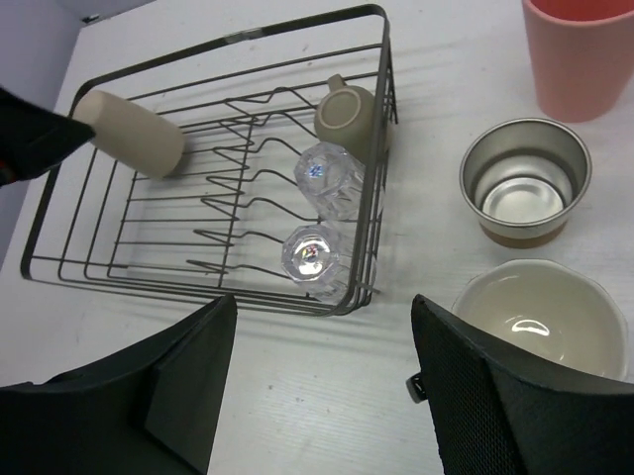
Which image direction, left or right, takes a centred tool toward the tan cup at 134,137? left
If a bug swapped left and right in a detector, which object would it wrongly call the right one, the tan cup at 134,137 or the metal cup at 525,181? the tan cup
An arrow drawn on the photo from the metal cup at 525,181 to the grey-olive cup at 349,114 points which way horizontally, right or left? left
